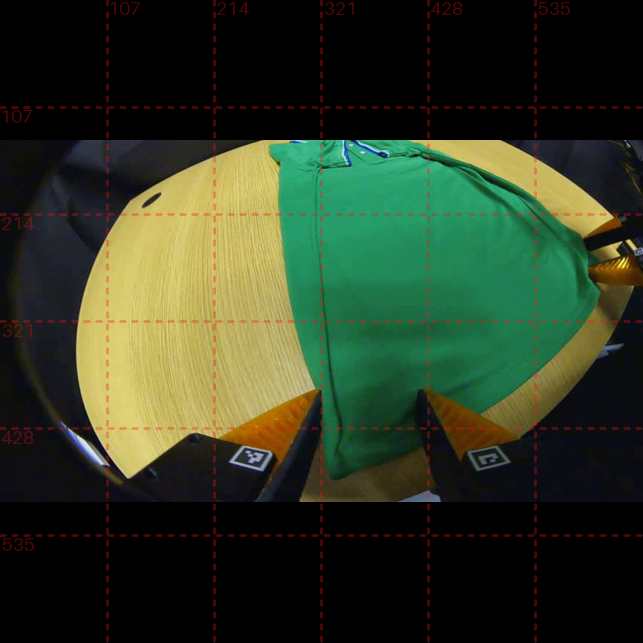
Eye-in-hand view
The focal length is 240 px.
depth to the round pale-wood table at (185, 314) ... 19.5 cm
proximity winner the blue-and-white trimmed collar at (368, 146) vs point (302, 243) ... Point (302, 243)
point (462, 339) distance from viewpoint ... 13.9 cm
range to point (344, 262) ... 18.2 cm
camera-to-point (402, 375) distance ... 13.9 cm
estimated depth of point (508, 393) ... 11.7 cm
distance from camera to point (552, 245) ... 14.7 cm
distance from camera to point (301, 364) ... 15.8 cm
